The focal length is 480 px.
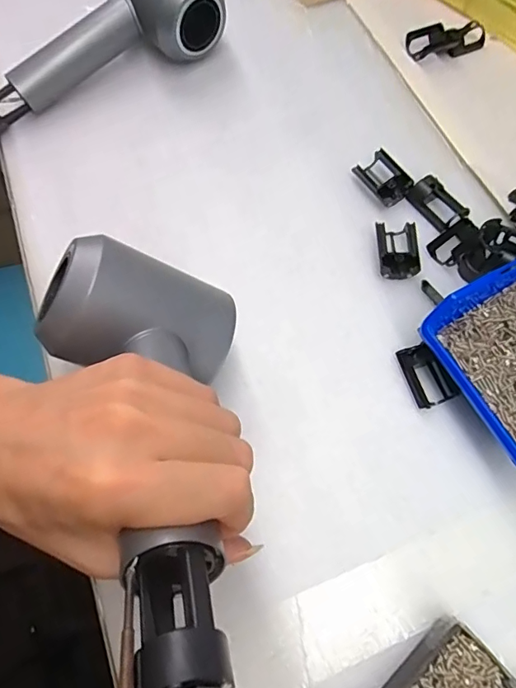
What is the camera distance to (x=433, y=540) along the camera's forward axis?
294 millimetres

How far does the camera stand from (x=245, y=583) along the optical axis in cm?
28.9

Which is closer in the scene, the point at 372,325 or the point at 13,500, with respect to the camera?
the point at 13,500

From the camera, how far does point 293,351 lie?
0.354 meters

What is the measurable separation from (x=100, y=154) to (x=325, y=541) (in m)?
0.386

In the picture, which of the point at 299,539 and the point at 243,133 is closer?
the point at 299,539

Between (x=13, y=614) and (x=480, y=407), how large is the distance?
0.363 meters

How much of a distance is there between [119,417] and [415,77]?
44.5cm

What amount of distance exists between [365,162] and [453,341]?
0.626 ft

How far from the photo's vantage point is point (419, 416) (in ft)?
1.064

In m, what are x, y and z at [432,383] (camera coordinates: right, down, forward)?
(0.120, 0.027, 0.330)

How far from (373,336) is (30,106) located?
38.1 centimetres

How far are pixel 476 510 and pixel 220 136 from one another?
36.7cm

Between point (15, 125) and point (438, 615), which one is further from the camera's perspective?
point (15, 125)

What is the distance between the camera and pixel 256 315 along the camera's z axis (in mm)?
372

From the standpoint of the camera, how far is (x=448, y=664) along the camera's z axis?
10.02 inches

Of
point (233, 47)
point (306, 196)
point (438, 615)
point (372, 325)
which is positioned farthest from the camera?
point (233, 47)

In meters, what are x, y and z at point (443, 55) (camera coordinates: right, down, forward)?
(0.180, -0.280, 0.466)

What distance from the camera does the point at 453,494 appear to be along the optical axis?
304 mm

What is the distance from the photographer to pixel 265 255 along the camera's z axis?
0.398 meters

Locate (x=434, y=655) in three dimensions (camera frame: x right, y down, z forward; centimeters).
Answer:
(9.4, 16.6, 25.6)

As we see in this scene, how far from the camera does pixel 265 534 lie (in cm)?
30.1

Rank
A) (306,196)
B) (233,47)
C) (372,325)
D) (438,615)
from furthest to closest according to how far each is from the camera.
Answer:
(233,47) > (306,196) > (372,325) > (438,615)
